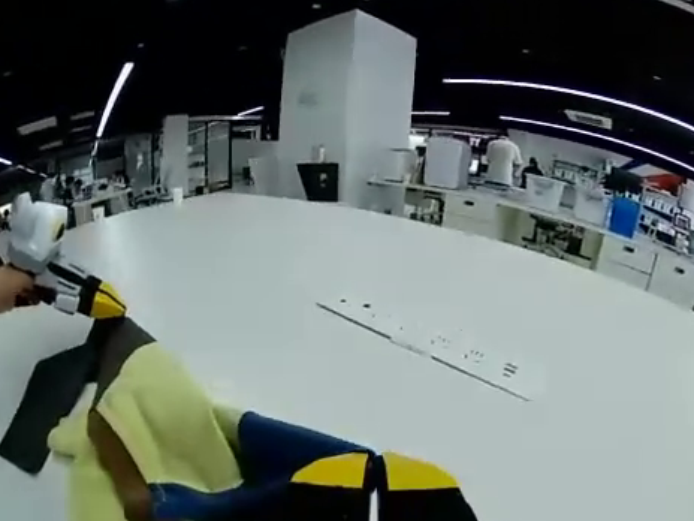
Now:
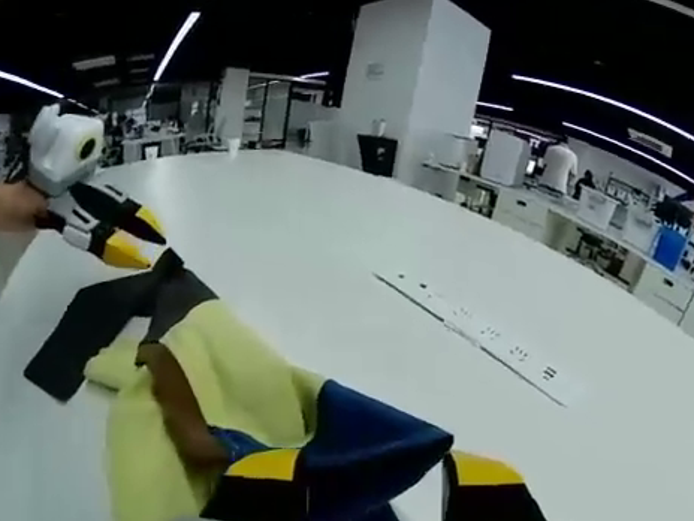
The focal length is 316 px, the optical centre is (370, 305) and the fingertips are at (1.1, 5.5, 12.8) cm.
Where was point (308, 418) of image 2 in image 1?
[237, 456]
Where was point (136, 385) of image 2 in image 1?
[87, 451]
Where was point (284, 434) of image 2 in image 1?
[221, 477]
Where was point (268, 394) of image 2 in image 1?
[197, 438]
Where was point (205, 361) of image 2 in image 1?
[137, 419]
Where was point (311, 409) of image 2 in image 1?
[236, 446]
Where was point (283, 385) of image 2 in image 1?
[209, 426]
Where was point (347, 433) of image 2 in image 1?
[265, 464]
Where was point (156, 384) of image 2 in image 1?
[98, 450]
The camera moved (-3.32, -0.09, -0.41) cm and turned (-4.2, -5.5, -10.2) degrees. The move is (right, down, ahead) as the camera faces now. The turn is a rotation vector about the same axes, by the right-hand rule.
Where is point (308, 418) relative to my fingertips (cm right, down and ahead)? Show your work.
Same point in image 1: (237, 456)
Lens distortion: too large to triangulate
Depth by eye: about 17.9 cm
Right of the camera: about -3.7 cm
Down from the camera: about 6.8 cm
From the fingertips = (right, down, depth) - fingertips = (-3.7, 6.8, 17.9) - (1.1, 5.5, 12.8) = (-4.8, 1.3, 5.1) cm
Would the fingertips close on that exact spot? no
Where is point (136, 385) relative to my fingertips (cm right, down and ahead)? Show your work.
Same point in image 1: (87, 451)
Lens distortion: too large to triangulate
Depth by eye: about 15.5 cm
Right of the camera: about -14.8 cm
Down from the camera: about 5.0 cm
From the fingertips = (right, down, depth) - fingertips = (-14.8, 5.0, 15.5) - (1.1, 5.5, 12.8) = (-15.9, -0.5, 2.7) cm
Would the fingertips close on that exact spot? no
